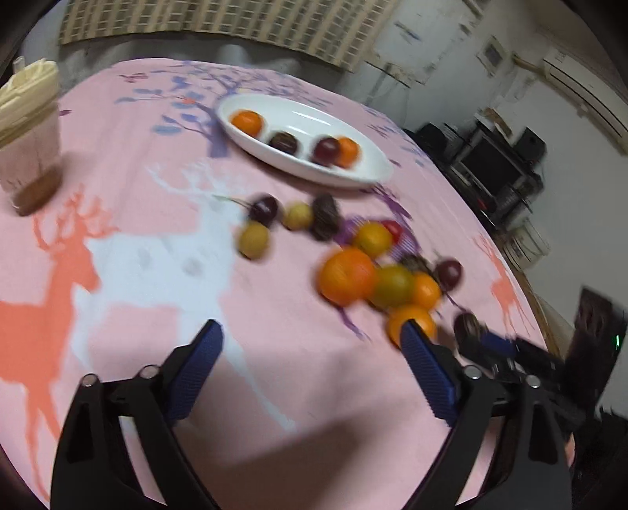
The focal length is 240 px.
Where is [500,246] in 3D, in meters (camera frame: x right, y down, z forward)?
(1.150, -0.070, 1.136)

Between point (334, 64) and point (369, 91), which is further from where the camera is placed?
point (369, 91)

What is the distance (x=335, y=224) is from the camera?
0.200 metres

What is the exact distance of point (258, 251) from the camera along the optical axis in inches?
6.53

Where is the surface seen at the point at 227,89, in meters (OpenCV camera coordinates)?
(-0.160, -0.324, 0.361)

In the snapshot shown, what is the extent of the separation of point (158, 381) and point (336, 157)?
0.281m

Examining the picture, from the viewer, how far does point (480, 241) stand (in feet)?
1.304

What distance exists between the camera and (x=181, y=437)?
0.084 metres

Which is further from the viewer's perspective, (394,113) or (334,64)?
(394,113)

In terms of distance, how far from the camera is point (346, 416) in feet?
0.414

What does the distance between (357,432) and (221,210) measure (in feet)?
0.636

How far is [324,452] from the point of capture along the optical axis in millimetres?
107

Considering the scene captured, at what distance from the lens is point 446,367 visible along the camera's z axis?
7.2 cm

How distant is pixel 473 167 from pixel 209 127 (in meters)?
1.654

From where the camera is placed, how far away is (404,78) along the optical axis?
1012 millimetres

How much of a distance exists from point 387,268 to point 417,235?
14.9cm

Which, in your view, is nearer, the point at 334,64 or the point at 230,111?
the point at 230,111

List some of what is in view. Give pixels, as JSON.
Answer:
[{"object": "pink cup", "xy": [27, 156]}]
